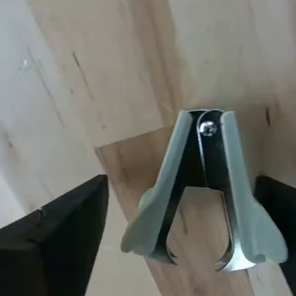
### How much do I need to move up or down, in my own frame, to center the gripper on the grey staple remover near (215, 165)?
up 2.1 centimeters

